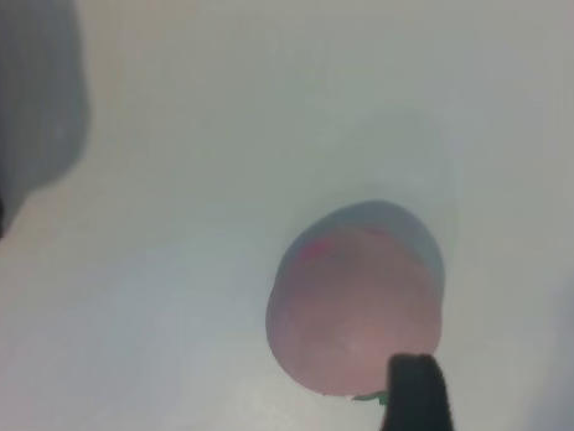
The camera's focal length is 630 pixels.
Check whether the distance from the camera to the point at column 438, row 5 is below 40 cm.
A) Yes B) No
A
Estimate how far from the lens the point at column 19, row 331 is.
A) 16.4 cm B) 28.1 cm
B
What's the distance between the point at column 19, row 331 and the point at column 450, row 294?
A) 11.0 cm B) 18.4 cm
B
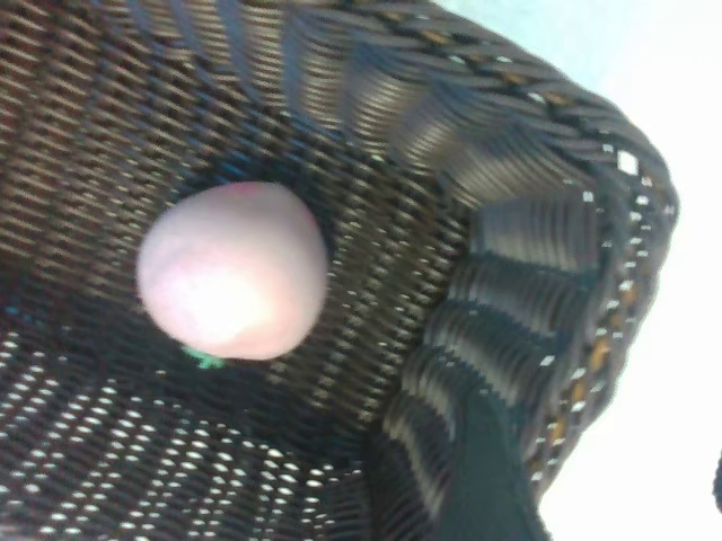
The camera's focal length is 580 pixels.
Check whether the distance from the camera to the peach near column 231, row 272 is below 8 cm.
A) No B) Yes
A
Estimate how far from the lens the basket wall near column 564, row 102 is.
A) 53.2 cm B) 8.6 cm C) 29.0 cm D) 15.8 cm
D
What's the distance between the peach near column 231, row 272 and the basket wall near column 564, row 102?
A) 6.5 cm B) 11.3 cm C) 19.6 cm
B
